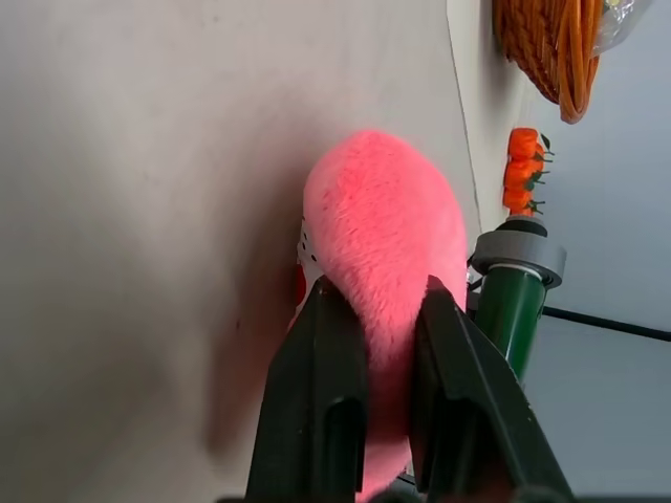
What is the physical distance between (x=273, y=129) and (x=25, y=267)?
0.200ft

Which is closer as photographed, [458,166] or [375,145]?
[375,145]

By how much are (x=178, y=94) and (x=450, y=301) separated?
0.206ft

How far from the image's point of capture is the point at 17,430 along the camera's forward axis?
0.064 m

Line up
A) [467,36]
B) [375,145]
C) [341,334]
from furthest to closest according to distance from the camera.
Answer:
[467,36] > [375,145] > [341,334]

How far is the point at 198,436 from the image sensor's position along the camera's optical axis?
0.095m

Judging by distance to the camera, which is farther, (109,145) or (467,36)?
(467,36)

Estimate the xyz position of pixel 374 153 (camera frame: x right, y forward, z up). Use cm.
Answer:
(0.8, 8.4, 2.0)

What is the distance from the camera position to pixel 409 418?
7.0 centimetres

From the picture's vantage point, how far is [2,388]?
0.199 feet

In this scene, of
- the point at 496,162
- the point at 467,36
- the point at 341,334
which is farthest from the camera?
the point at 496,162

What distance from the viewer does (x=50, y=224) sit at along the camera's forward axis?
0.062 meters

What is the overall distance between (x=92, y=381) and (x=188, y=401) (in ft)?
0.076

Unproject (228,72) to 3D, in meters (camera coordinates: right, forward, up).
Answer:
(-0.023, 0.087, 0.038)

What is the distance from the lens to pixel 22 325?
6.1 centimetres

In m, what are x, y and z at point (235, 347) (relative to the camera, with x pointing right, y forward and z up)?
(-0.025, 0.102, -0.023)

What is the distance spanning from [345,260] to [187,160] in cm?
3.8

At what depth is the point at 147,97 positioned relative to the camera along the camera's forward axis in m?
0.072

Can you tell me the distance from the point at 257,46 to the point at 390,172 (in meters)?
0.044

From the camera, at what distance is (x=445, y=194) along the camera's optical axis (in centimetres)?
9.5

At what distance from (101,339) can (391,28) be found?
0.468ft

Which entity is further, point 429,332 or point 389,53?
point 389,53

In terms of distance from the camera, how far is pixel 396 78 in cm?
16.6
